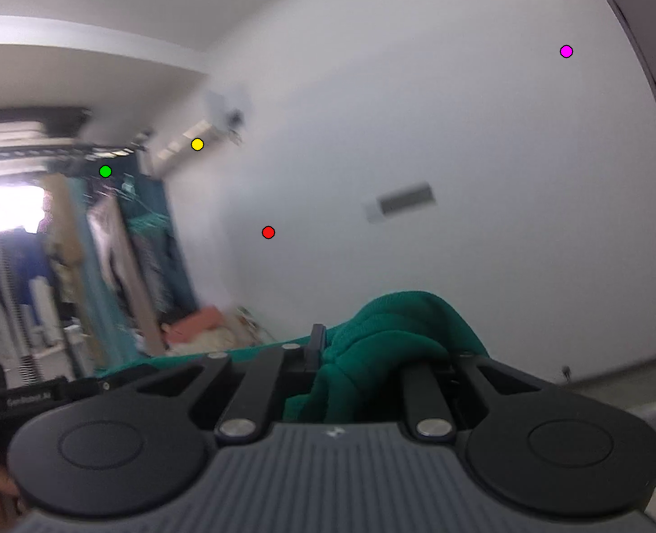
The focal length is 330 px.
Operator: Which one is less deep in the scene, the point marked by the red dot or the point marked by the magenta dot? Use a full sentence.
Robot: Of the point marked by the red dot and the point marked by the magenta dot, the camera is closer to the point marked by the magenta dot.
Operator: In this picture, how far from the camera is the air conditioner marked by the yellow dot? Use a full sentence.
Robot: In camera coordinates, the air conditioner marked by the yellow dot has a depth of 6 feet.
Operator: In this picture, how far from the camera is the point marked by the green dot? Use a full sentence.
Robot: In camera coordinates, the point marked by the green dot has a depth of 6 feet.
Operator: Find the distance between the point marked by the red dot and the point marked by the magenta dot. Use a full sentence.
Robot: The vector from the point marked by the red dot to the point marked by the magenta dot has a length of 6 feet.
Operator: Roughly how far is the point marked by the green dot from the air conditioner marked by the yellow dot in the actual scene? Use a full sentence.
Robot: The Euclidean distance from the point marked by the green dot to the air conditioner marked by the yellow dot measures 2 feet.
